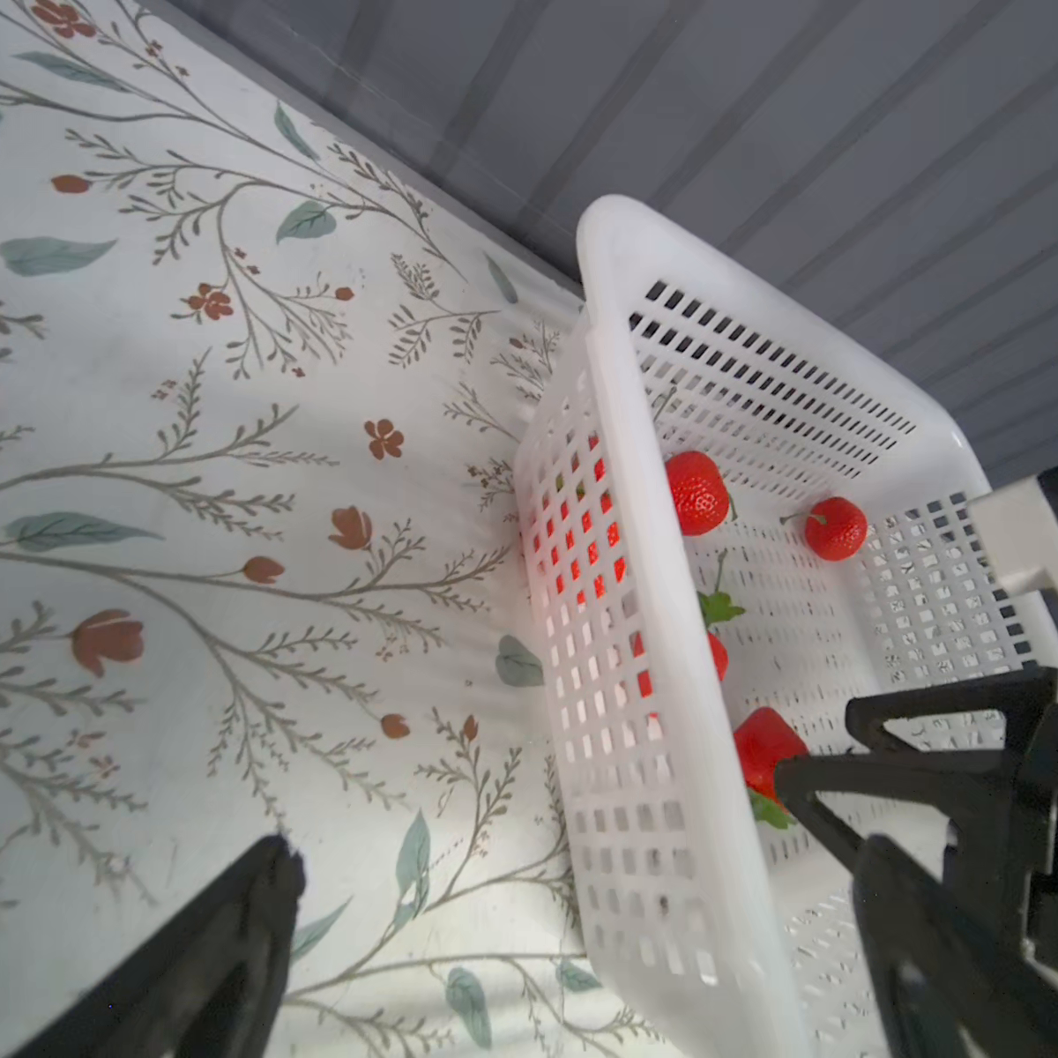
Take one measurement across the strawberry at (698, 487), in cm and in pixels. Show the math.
Real size ≈ 3.6 cm
Endpoints: (689, 453), (709, 530)
Size in the image = √((709 - 689)² + (530 - 453)²) = 80 px
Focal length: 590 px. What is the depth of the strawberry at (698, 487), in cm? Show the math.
Distance = focal length · real size / size in the image = 590 · 3.6 / 80 = 26.6 cm
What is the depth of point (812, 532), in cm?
39.4
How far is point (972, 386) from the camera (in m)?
0.496
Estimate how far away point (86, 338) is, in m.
0.175
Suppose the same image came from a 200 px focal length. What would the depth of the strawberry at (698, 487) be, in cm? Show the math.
Distance = focal length · real size / size in the image = 200 · 3.6 / 80 = 9.0 cm
